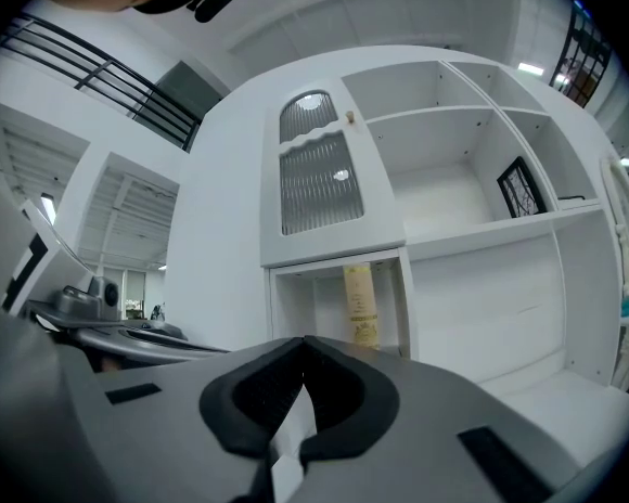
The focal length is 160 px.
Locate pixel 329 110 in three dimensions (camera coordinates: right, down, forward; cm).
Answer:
(4.5, -40.4, 38.6)

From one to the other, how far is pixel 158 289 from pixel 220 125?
4.980m

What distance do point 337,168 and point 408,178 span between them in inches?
13.83

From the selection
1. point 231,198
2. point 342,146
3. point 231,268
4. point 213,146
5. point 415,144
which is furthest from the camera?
point 213,146

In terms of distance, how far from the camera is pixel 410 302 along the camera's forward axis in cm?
24.7

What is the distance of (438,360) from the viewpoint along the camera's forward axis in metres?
0.373

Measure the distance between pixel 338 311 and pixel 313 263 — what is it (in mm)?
252

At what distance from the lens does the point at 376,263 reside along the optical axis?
33.4 centimetres

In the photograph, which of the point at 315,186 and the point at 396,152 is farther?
the point at 396,152

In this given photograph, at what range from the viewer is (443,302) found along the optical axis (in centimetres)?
41.2

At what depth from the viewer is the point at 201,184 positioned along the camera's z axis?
3.695 feet

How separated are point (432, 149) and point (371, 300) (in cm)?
52.1

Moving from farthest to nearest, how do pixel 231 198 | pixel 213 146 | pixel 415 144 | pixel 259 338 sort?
pixel 213 146 > pixel 231 198 > pixel 259 338 > pixel 415 144

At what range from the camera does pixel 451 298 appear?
0.404 metres

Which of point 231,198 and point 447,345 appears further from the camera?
point 231,198

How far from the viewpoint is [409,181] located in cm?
52.1

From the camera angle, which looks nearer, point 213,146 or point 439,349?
point 439,349

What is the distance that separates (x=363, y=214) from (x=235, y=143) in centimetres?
128.5

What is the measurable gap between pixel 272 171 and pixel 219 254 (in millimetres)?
622

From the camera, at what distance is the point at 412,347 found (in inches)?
9.01

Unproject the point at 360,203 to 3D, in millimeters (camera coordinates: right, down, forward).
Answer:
(88, -92, 302)

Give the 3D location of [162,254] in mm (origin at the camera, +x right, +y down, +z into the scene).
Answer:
(-3885, 39, 3251)

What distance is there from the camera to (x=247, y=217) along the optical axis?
78.7 centimetres
